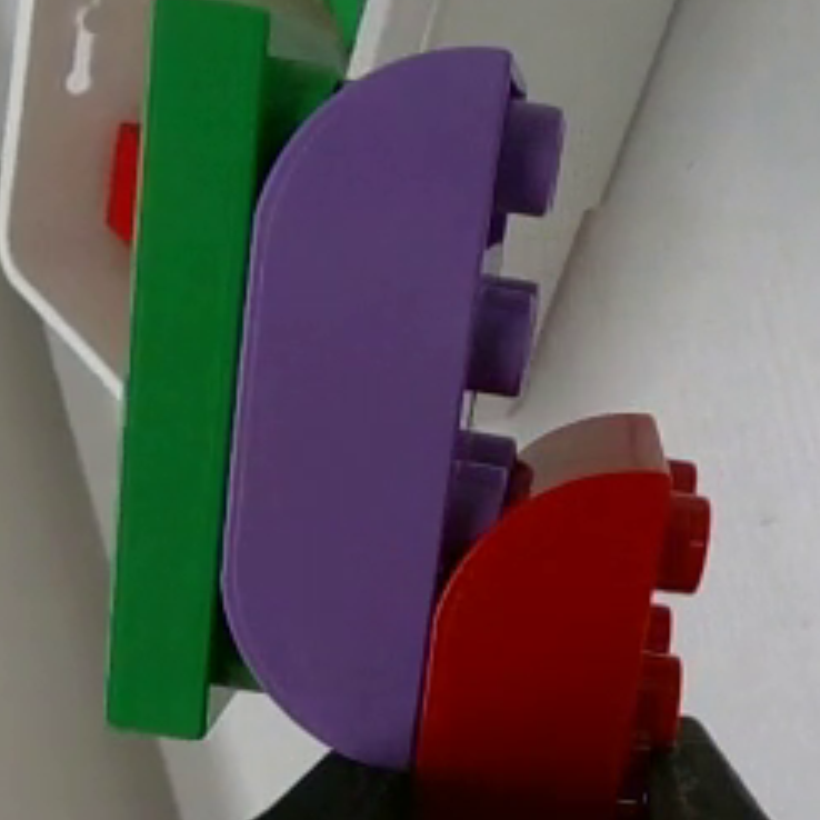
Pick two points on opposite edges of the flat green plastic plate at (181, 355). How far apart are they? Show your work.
Actual span ≈ 6.4 cm
Opposite edges: (177, 739), (248, 6)
Apparent span = √((248 − 177)² + (739 − 6)²) = 736 px
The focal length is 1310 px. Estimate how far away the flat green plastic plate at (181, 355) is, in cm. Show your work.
Depth = focal length × actual span ÷ apparent span = 1310 × 6.4 ÷ 736 = 11.4 cm
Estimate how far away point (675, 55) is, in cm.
32.2
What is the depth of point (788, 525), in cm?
32.6
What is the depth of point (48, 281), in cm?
37.8
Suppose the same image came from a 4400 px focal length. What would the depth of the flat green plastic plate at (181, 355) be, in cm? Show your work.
Depth = focal length × actual span ÷ apparent span = 4400 × 6.4 ÷ 736 = 38.3 cm
